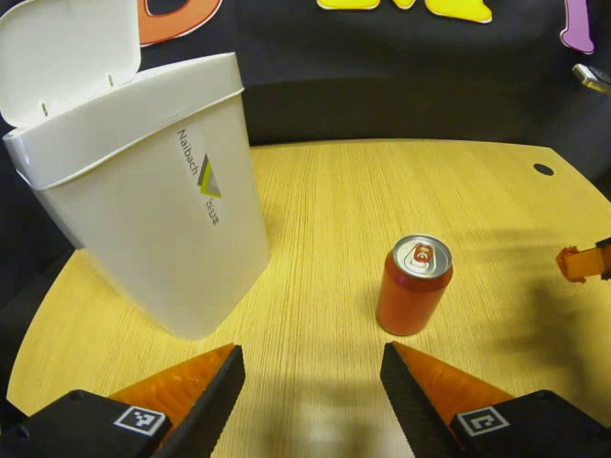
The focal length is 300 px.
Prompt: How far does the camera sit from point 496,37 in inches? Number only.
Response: 13.9

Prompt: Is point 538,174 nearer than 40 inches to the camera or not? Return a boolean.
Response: true

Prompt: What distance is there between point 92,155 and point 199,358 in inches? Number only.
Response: 5.6

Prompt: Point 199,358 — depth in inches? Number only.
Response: 4.8

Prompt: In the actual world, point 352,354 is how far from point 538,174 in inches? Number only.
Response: 22.4

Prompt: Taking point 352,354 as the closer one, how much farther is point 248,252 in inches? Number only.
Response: 2.0

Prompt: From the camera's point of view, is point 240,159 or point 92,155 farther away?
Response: point 240,159

